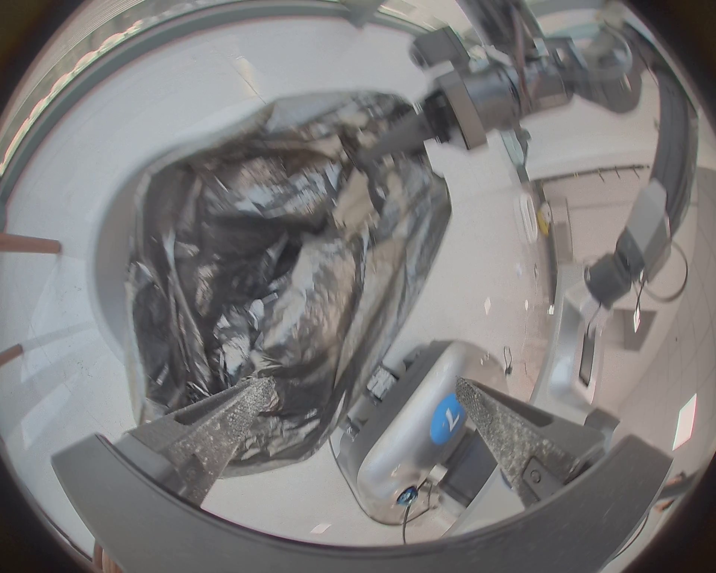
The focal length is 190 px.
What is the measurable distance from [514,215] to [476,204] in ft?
2.381

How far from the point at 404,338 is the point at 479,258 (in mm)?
569

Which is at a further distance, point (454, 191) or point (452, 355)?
point (454, 191)

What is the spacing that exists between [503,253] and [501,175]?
60.2cm

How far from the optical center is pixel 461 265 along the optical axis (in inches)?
28.75

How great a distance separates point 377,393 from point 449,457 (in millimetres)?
199

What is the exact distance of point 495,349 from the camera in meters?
0.978

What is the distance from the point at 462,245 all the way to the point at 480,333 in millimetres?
450

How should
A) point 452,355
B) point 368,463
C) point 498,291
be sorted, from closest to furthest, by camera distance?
point 368,463 < point 452,355 < point 498,291

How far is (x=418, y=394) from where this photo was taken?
297 millimetres

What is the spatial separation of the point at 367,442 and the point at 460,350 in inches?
9.77

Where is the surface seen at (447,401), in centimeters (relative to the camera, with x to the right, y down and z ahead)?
(16.0, 20.4, 29.5)

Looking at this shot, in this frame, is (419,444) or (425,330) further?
(425,330)

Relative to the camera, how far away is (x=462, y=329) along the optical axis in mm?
751

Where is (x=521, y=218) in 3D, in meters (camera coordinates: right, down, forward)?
(1.400, -0.578, 1.302)

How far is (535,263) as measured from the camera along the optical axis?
158.4 cm

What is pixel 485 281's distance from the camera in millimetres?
862

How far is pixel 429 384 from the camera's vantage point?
1.001 feet

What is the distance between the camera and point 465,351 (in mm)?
361

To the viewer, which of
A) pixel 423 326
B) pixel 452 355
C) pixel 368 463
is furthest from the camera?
pixel 423 326

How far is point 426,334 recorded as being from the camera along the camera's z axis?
2.060 feet

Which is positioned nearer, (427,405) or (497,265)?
(427,405)

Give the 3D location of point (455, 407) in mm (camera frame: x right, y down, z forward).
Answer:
(179, 222, 298)
